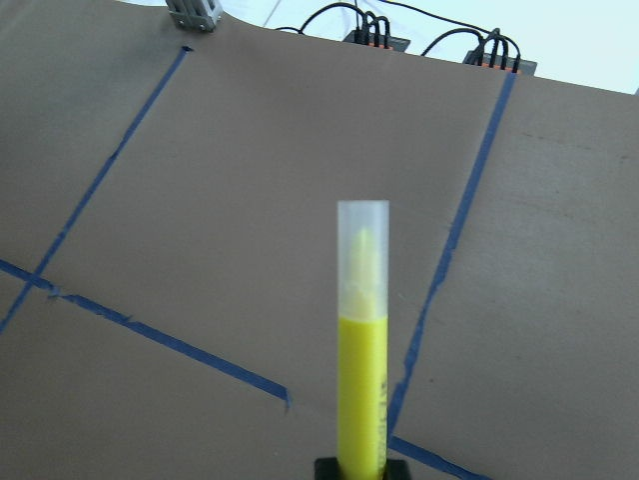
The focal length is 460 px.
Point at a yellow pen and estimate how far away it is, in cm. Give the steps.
Location: (362, 220)
Endpoints: (338, 340), (386, 340)
Size in pixels = 386 - 338 = 48 px
Physical size ≈ 1.3 cm
Depth = focal length × physical size / size in pixels = 460 × 1.3 / 48 = 12.5 cm
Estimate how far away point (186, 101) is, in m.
0.584
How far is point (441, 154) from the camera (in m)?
0.483
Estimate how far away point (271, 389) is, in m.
0.410
